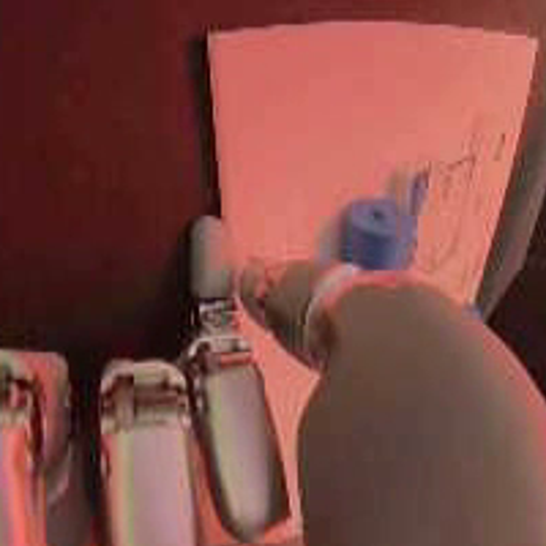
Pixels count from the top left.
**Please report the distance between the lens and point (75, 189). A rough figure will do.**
10 centimeters.

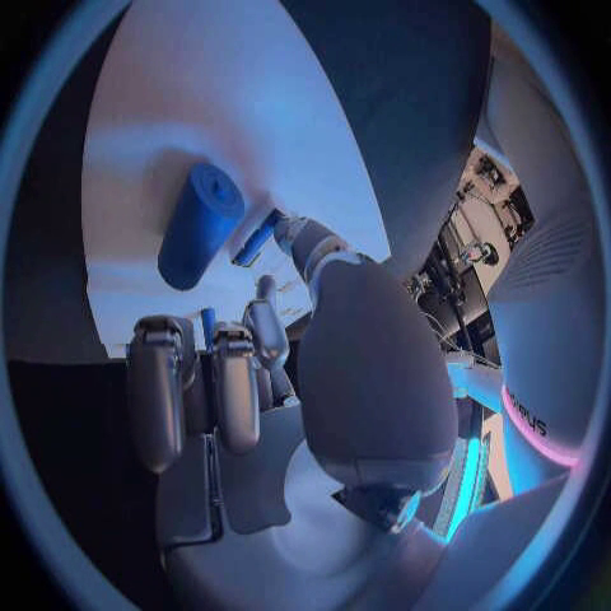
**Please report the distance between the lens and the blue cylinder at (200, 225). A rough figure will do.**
7 centimeters.

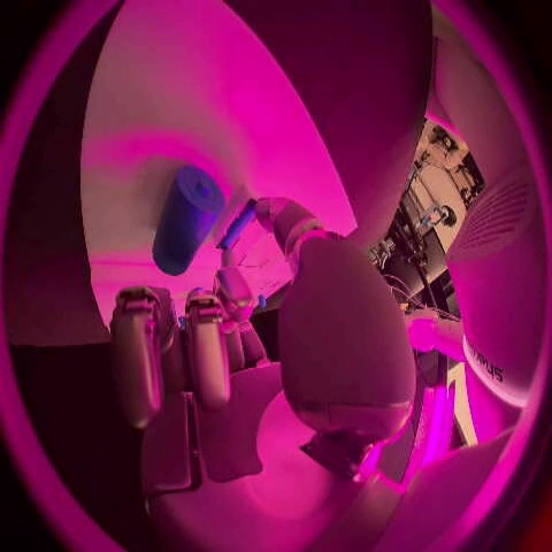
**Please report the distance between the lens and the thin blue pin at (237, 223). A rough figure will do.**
13 centimeters.

